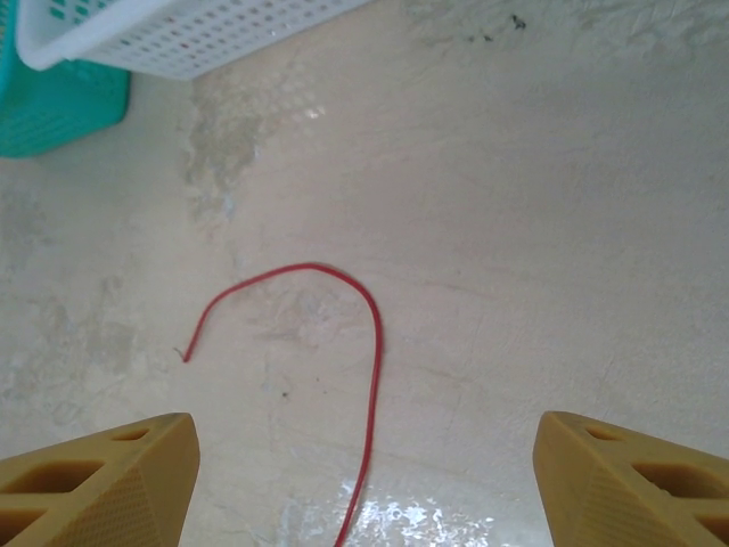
- Would a gripper nudging the teal basket at pixel <51, 107> straight to the image's closest side edge push it left or right?
(A) left (B) right
- A
- A puck slides from the white basket at pixel <168, 39> horizontally toward the left border of the image. Will it go over the image's central vertical line?
(A) no (B) yes
- A
